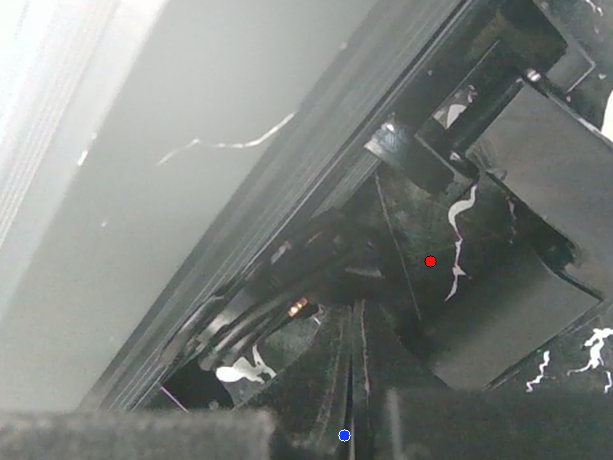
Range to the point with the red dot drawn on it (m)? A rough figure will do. Approximately 0.15 metres
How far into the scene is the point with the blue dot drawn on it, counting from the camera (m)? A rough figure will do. Approximately 0.07 metres
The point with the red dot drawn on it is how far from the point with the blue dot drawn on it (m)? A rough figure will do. Approximately 0.09 metres
